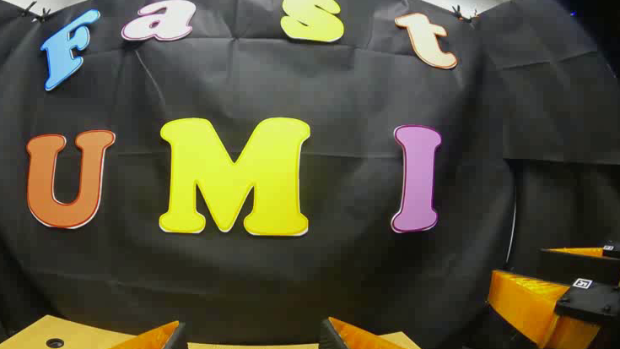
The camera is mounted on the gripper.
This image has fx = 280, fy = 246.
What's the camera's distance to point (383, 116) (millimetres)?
From the viewpoint of this photo, point (383, 116) is 684 mm away.
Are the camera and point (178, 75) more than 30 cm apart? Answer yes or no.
Yes.
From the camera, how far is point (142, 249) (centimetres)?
In camera coordinates, point (142, 249) has a depth of 49 cm.
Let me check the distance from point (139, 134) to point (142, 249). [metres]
A straight line from point (139, 134) to point (142, 249) would be 0.31 m long.
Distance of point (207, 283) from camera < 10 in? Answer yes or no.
No.
